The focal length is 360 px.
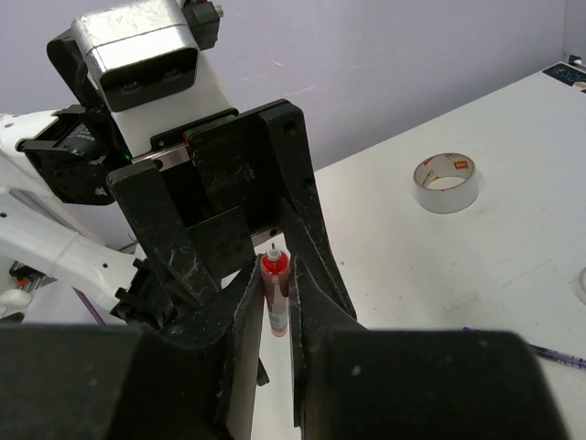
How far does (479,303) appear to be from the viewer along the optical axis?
410mm

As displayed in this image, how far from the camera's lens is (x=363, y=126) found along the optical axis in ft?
2.36

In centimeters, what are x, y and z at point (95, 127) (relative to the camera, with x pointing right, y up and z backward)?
(-13.6, 6.7, -24.4)

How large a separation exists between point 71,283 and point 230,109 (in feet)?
1.19

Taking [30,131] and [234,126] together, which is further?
[30,131]

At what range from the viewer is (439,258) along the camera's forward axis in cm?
47.2

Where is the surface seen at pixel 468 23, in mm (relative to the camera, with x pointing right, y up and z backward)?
(303, 350, -615)

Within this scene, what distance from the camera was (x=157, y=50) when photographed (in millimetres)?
138

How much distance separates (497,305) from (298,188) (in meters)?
0.33

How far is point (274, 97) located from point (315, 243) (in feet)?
1.74

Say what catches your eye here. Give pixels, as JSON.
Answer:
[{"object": "thin purple pen", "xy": [540, 353]}, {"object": "tape roll", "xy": [446, 181]}]

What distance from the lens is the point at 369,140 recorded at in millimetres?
741

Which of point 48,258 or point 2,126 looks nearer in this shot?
point 2,126

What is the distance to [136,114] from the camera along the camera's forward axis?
172mm

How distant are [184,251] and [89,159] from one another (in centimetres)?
13.9

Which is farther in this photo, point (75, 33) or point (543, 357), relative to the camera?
point (543, 357)

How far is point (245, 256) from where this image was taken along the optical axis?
0.23 m

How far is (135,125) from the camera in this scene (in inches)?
6.84
